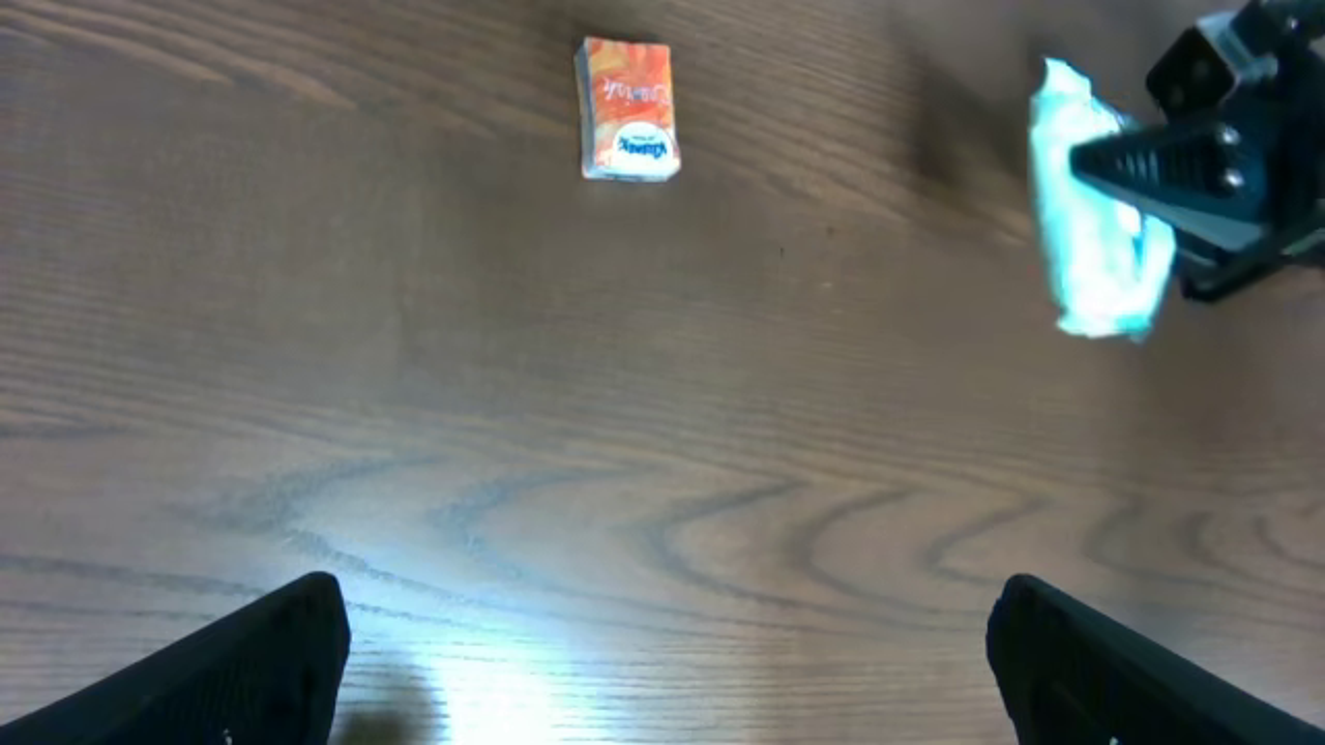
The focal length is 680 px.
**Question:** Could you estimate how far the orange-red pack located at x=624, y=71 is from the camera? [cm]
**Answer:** Roughly 37.4 centimetres.

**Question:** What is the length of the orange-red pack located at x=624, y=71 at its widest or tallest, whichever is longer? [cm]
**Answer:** I'd put the orange-red pack located at x=624, y=71 at 7.6 centimetres.

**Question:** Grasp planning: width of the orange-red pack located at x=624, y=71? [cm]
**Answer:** About 5.0 centimetres.

